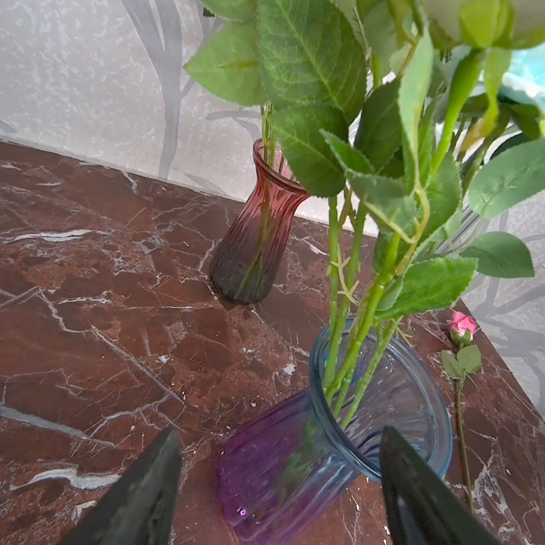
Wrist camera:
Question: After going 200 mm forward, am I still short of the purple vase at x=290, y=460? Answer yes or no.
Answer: No

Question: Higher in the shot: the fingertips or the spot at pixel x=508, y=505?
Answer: In the shot, the fingertips appear higher than the spot at pixel x=508, y=505.

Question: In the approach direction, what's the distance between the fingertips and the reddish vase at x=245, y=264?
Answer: The axial distance from the jaws to the reddish vase at x=245, y=264 is 33.3 cm.

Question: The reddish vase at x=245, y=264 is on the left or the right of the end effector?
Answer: The side of the gripper that the reddish vase at x=245, y=264 is on is the left.

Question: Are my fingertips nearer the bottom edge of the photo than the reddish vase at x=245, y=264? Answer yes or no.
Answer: Yes.

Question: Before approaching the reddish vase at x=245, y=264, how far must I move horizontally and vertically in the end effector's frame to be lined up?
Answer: In the tool frame, pointing the fingers straight at the reddish vase at x=245, y=264 calls for a shift of 4.3 cm left and 9.9 cm down.

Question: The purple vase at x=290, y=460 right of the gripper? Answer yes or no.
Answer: Yes

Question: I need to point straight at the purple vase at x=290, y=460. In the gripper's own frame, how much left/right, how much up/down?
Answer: Aligning the claw with the purple vase at x=290, y=460 in the gripper frame takes 1.1 cm right and 13.7 cm down.

